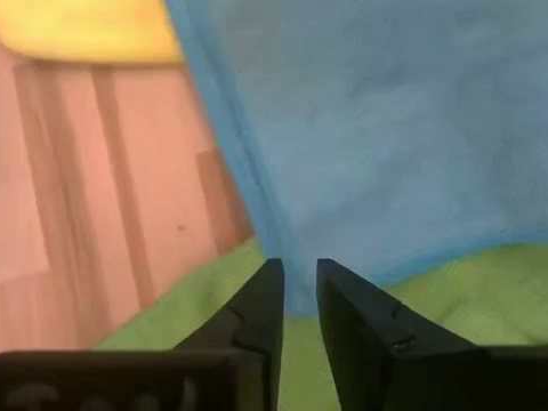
Operator: In the image, is the yellow towel at pixel 75,30 down or up with respect to the green towel at pixel 532,295?
Robot: up
Operator: If the gripper's fingertips can travel only 7 inches, is the blue towel at pixel 405,113 out of reach? (yes/no)
Robot: No
Operator: Hey, are your fingertips off to the left of the yellow towel at pixel 75,30? (yes/no)
Robot: No
Operator: Left or right: which way does the green towel at pixel 532,295 travel to reach the yellow towel at pixel 75,30 in this shot?
Robot: left
Operator: Would a 10 inches advance along the gripper axis move the fingertips beyond the level of the yellow towel at pixel 75,30? (yes/no)
Robot: Yes
